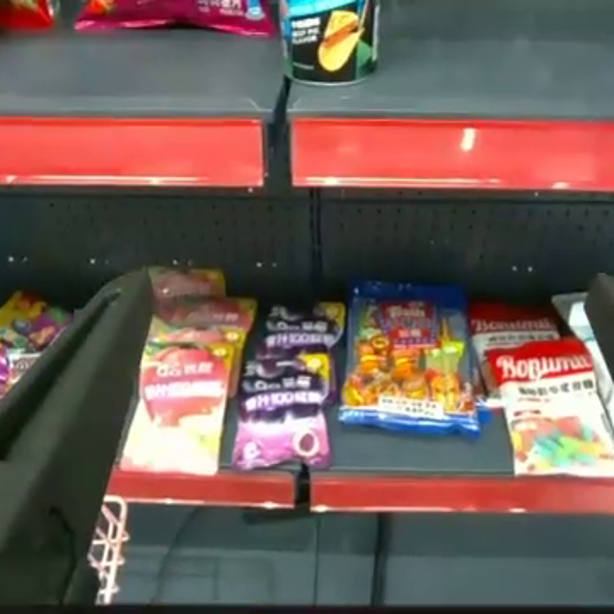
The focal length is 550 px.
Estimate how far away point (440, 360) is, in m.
0.684
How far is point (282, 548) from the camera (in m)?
0.942
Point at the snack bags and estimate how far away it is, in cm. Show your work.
Location: (297, 384)
Edge pixels: (241, 380), (336, 391)
Size in pixels = sqrt((336 - 241)^2 + (391 - 380)^2) = 96 px
Physical size ≈ 12.0 cm
Distance = focal length * physical size / size in pixels = 550 * 12.0 / 96 = 68.8 cm
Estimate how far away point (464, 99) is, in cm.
33.5
